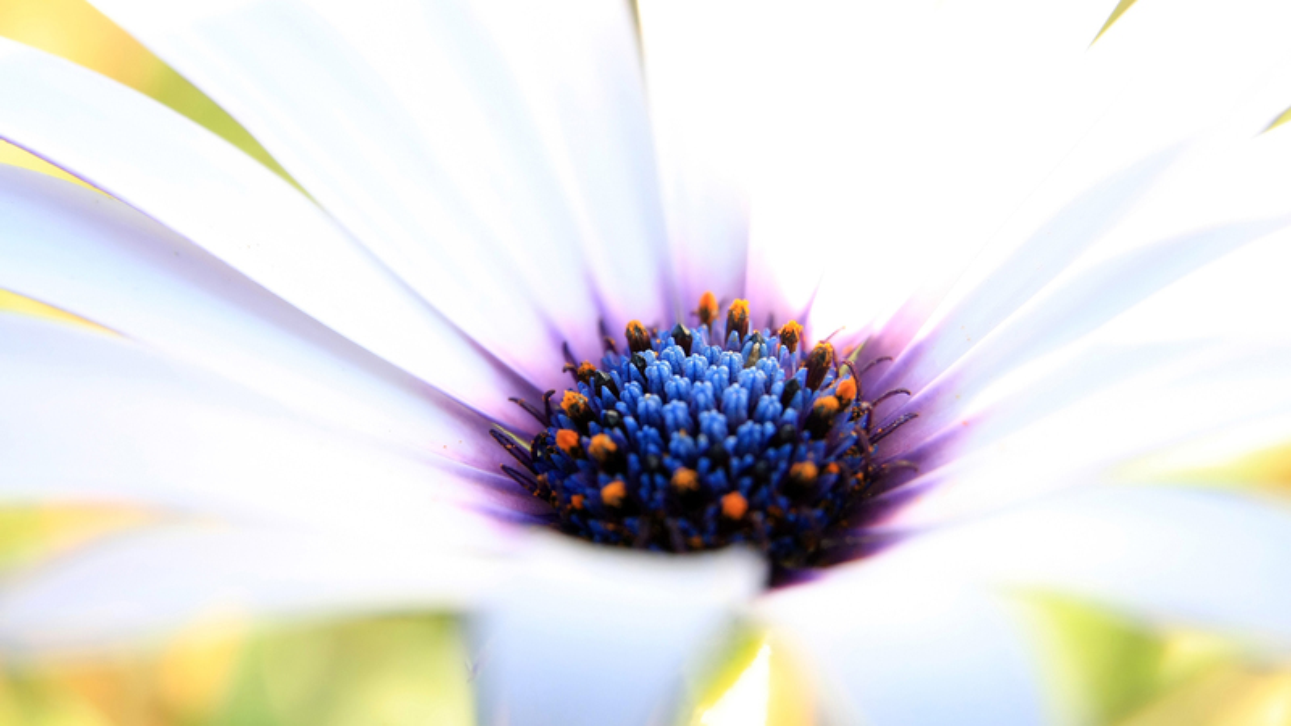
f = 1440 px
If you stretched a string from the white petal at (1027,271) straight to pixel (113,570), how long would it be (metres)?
0.029 m
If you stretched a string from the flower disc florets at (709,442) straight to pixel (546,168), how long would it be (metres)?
0.013 m
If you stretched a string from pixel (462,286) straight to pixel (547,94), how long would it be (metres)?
0.008 m
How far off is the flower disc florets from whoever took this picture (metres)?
0.046 m
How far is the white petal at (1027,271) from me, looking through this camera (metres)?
0.046 m
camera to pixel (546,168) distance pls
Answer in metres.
0.052 m
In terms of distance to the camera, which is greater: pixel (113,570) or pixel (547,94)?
Pixel (547,94)
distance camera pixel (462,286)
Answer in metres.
0.050 m
